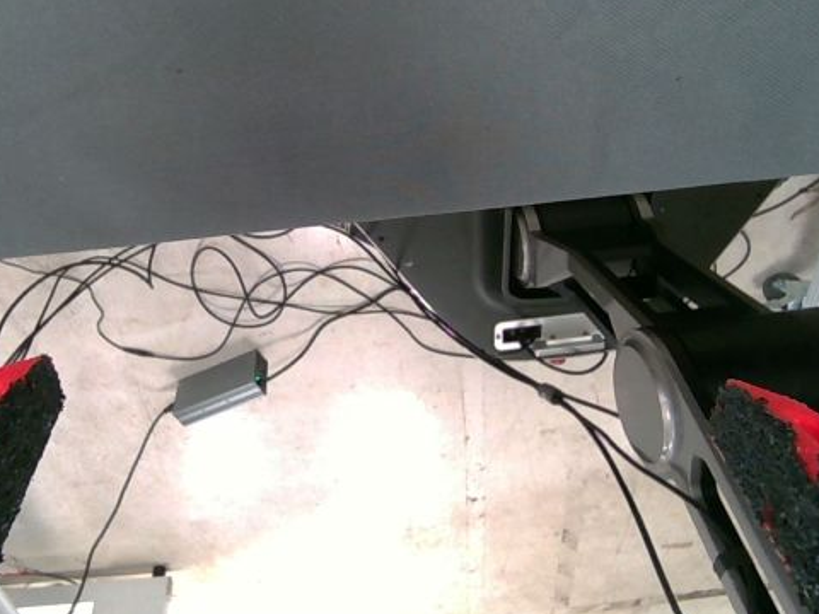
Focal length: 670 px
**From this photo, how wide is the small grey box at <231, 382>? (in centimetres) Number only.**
10.0

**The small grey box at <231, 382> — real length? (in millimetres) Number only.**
231

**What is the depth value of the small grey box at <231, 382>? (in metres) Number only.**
1.491

